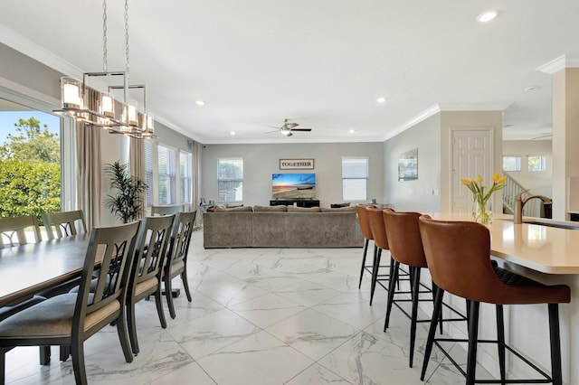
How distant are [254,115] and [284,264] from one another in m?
3.41

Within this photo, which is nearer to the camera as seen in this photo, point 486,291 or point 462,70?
point 486,291

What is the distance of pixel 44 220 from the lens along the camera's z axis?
2543mm

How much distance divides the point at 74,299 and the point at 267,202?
7.31m

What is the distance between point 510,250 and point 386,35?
97.1 inches

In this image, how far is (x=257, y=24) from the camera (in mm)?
2652

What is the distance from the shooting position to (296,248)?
539 cm

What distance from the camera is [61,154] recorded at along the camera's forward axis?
12.2 ft

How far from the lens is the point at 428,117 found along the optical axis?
5.87 metres

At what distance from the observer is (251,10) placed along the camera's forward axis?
2.43m

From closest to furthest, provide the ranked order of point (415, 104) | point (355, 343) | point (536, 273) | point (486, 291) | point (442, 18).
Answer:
1. point (486, 291)
2. point (536, 273)
3. point (355, 343)
4. point (442, 18)
5. point (415, 104)

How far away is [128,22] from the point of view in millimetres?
2580

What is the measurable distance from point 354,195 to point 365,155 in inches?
53.9

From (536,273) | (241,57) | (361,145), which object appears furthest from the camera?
(361,145)

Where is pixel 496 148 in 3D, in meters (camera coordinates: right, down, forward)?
(4.11, -0.87, 5.38)

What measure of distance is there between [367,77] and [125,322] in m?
4.04

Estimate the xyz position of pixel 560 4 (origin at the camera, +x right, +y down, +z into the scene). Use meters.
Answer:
(2.38, -1.65, 2.37)

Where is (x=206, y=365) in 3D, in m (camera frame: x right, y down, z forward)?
(-0.56, 1.16, 1.82)

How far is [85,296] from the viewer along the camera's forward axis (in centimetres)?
144

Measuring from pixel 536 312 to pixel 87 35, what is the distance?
4326 millimetres

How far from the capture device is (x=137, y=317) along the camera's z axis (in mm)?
2531

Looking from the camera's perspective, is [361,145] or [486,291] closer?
[486,291]

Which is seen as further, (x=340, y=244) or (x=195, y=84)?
(x=340, y=244)
